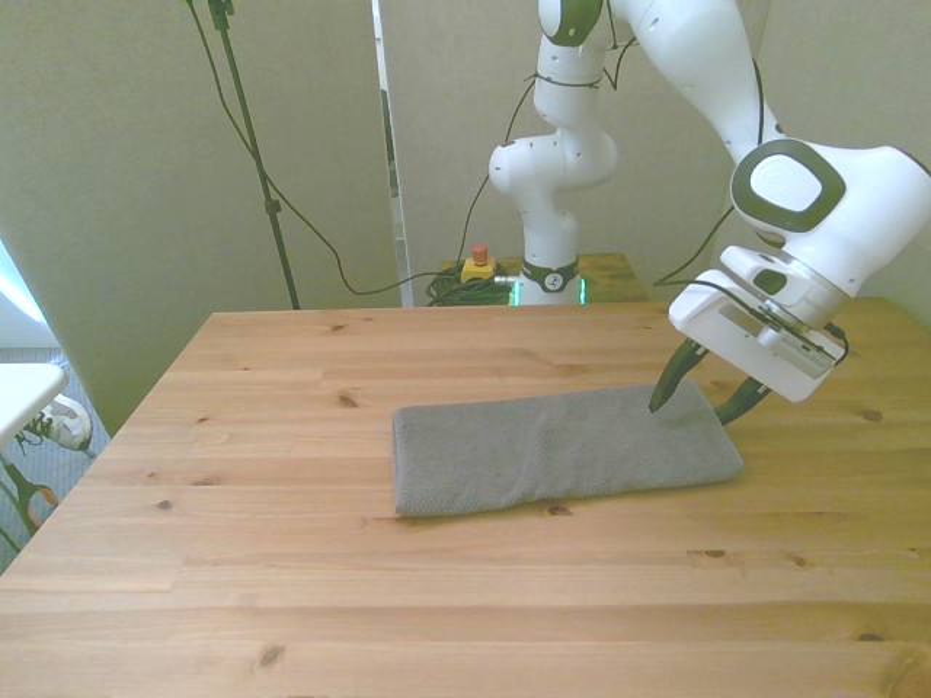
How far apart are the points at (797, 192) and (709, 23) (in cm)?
22.7
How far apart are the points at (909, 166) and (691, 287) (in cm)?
21.5
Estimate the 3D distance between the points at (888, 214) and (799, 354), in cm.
16.5
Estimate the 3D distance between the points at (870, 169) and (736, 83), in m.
0.214
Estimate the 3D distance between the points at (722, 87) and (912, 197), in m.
0.261
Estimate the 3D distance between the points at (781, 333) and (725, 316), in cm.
7.1
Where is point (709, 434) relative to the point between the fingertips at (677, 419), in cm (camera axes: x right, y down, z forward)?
3.8, 1.7, -0.2
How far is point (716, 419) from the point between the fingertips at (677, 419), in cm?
4.7
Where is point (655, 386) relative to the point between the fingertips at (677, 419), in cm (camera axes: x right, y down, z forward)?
-3.2, -4.1, -1.6
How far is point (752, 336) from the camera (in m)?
0.611
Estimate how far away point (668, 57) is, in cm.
66.5
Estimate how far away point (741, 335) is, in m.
0.610
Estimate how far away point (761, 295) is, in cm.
58.0
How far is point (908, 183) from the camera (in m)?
0.523
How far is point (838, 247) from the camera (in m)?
0.553
